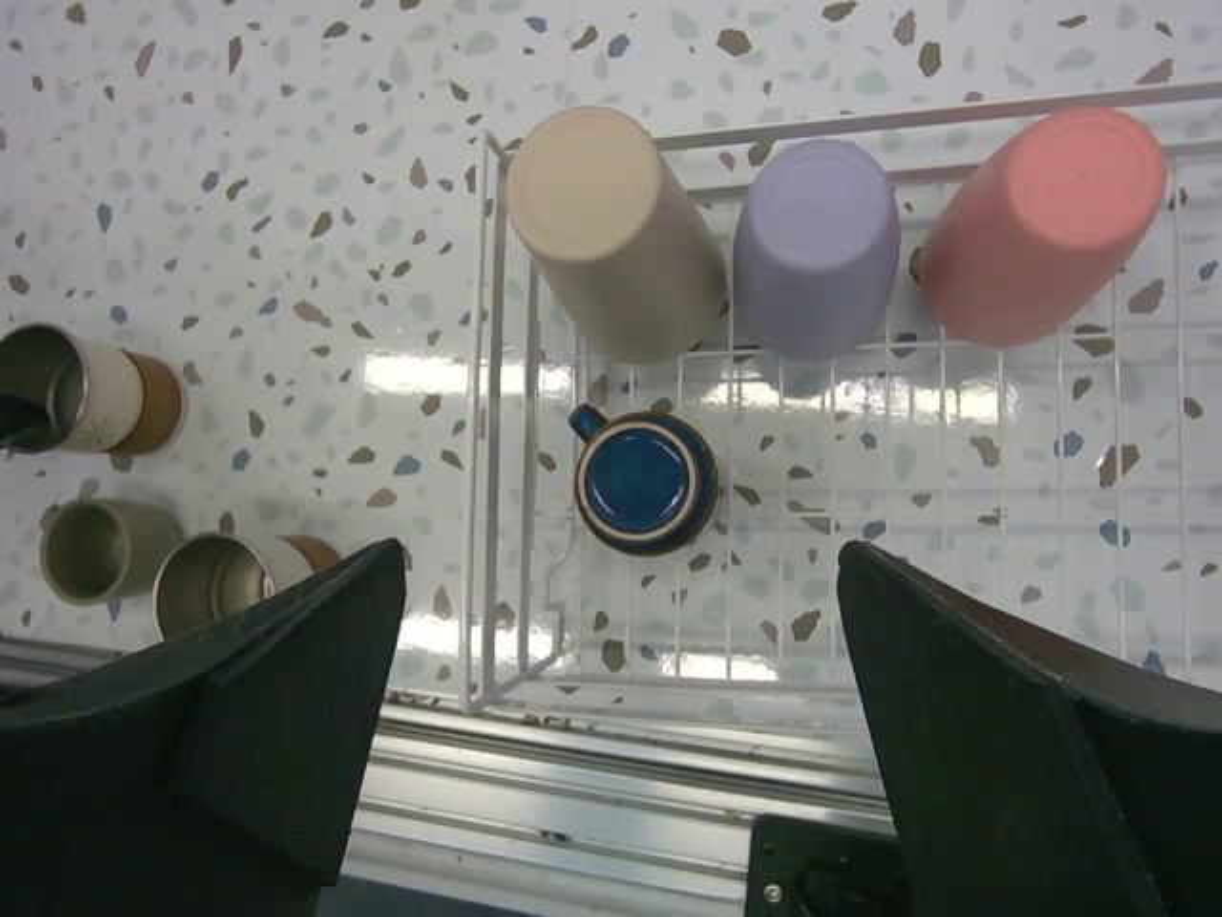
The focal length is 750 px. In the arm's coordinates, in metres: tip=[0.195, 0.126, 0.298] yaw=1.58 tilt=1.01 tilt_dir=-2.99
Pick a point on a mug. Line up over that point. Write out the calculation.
Mug: at (646, 469)
Where the gripper would land: (737, 557)
Offset right in the image: about -0.028 m
Offset up in the image: about 0.037 m
Image right, in the arm's axes = (cos(yaw), sin(yaw)) = (cos(1.58), sin(1.58)) = (-0.009, 1.000)
Image up, in the arm's axes = (-sin(yaw), cos(yaw)) = (-1.000, -0.009)
Move = offset right * image right + offset up * image up = -0.028 * (-0.009, 1.000) + 0.037 * (-1.000, -0.009) = (-0.037, -0.028) m
New position = tip + move = (0.195, 0.126) + (-0.037, -0.028) = (0.158, 0.098) m
Distance to move = sqrt((-0.037)^2 + (-0.028)^2) = 0.046 m
Already lined up (within 0.02 m)? 0.046 >= 0.02, so no
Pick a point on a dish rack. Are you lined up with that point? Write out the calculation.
Dish rack: at (1045, 476)
Where the gripper would land: (737, 557)
Offset right in the image: about 0.164 m
Offset up in the image: about 0.043 m
Image right, in the arm's axes = (cos(yaw), sin(yaw)) = (cos(1.58), sin(1.58)) = (-0.009, 1.000)
Image up, in the arm's axes = (-sin(yaw), cos(yaw)) = (-1.000, -0.009)
Move = offset right * image right + offset up * image up = 0.164 * (-0.009, 1.000) + 0.043 * (-1.000, -0.009) = (-0.044, 0.164) m
New position = tip + move = (0.195, 0.126) + (-0.044, 0.164) = (0.151, 0.290) m
Distance to move = sqrt((-0.044)^2 + 0.164^2) = 0.170 m
Lined up (within 0.02 m)? 0.170 >= 0.02, so no
